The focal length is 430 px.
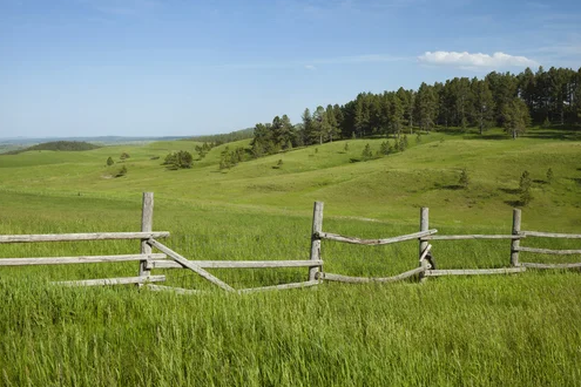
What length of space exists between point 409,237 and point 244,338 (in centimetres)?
674

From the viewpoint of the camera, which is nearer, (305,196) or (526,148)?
(305,196)

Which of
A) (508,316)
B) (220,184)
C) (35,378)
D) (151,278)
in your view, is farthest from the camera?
(220,184)

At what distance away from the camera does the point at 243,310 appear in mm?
5473

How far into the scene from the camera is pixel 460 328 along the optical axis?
5.28 metres

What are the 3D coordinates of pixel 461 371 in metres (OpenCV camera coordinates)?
(1.49, 1.55, 3.73)

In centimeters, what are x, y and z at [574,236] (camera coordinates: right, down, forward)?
(877, 132, 1318)

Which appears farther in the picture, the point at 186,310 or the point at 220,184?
the point at 220,184

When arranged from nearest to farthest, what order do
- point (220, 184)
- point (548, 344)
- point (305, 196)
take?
point (548, 344) < point (305, 196) < point (220, 184)

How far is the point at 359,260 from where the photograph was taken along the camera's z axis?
12.7m

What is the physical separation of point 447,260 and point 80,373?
13.0 metres

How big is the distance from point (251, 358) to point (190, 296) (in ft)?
10.5

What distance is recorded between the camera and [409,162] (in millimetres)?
74335

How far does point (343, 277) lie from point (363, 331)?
13.7 feet

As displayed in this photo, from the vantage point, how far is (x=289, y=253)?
13.5 meters

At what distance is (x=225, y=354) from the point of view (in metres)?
3.97

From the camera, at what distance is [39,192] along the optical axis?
3666cm

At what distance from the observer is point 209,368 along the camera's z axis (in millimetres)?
3568

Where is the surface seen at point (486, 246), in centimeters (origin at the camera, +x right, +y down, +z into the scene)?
(872, 238, 1898)

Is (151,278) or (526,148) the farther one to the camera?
(526,148)

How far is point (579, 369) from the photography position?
12.6ft

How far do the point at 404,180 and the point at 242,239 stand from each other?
151 feet

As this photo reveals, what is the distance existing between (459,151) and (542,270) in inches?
2771
